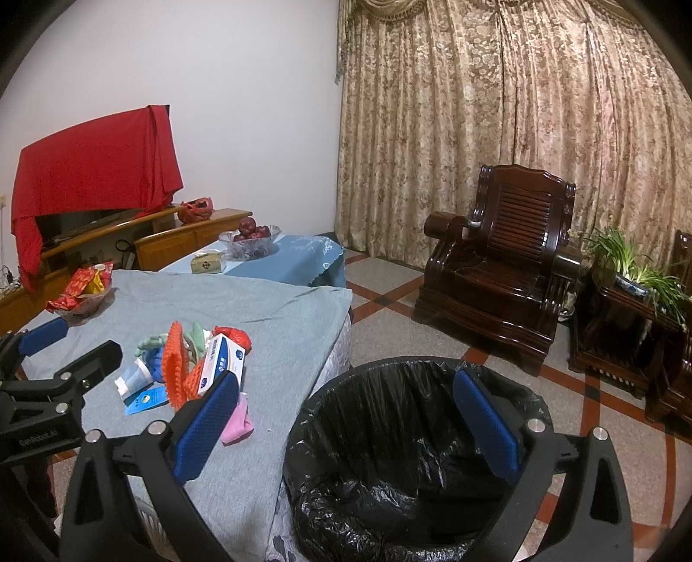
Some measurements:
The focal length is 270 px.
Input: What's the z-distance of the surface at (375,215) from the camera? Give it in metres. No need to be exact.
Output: About 2.47 metres.
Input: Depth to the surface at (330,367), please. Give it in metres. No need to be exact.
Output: About 0.45 metres.
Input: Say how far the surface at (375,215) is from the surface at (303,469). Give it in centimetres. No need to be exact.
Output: About 245 centimetres.
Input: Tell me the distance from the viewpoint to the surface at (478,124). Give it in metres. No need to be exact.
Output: About 1.51 metres.
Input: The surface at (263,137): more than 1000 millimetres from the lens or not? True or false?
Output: True.
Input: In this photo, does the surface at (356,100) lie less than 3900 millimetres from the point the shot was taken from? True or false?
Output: True.
